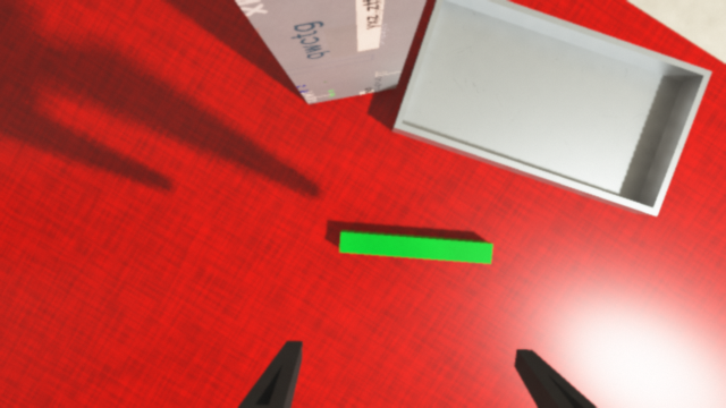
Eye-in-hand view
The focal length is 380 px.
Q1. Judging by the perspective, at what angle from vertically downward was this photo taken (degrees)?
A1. 3

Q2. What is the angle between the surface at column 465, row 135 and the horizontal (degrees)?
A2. 0

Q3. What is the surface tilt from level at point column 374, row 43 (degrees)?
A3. 90

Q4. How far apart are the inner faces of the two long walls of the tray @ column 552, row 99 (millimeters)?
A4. 64

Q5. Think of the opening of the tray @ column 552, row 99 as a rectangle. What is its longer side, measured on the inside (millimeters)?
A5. 124

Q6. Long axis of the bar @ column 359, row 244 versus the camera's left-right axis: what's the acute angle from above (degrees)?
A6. 4

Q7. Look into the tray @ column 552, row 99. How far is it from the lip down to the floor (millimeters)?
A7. 12

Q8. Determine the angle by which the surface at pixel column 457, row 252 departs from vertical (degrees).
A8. 90

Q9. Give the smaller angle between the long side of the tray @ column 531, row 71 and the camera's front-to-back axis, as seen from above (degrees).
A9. 72

